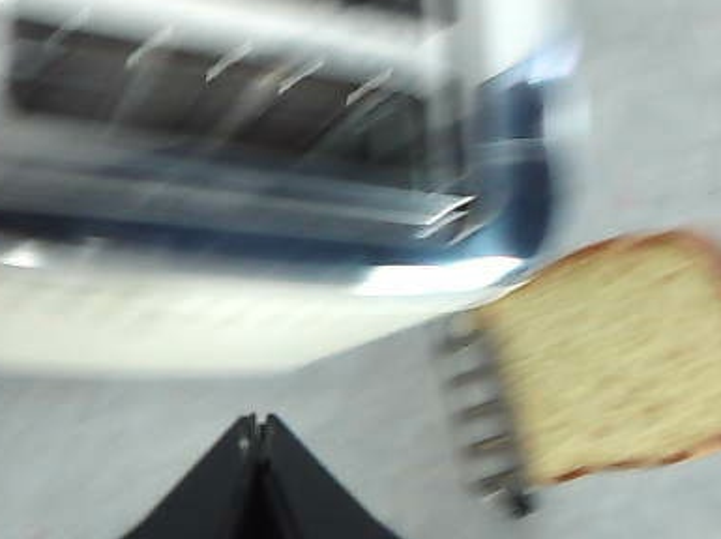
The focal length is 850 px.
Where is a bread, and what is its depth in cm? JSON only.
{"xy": [628, 354], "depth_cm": 40.9}
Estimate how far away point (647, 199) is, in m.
0.572
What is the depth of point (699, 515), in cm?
52.0
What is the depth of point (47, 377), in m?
0.386
